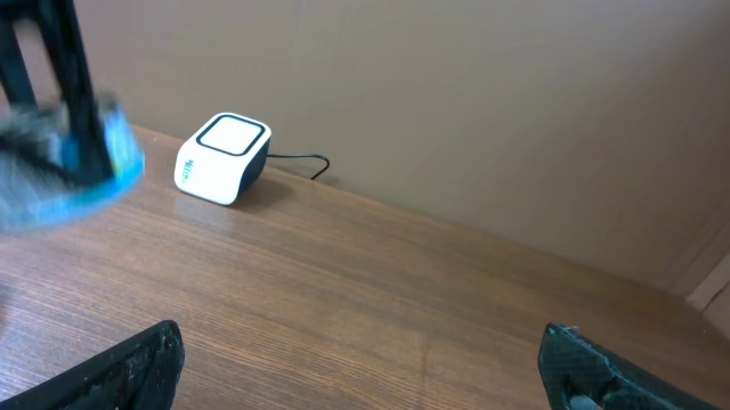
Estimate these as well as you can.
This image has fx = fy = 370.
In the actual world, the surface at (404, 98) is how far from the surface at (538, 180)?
25.8 cm
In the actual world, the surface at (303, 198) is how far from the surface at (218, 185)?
13.3 cm
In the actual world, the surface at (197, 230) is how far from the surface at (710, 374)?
64.9 cm
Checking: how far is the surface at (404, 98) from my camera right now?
58.0 cm
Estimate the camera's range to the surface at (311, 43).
56.6 cm
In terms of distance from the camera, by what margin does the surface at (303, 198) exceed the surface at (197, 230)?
14.2 cm
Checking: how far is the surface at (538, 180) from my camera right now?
60.4 cm
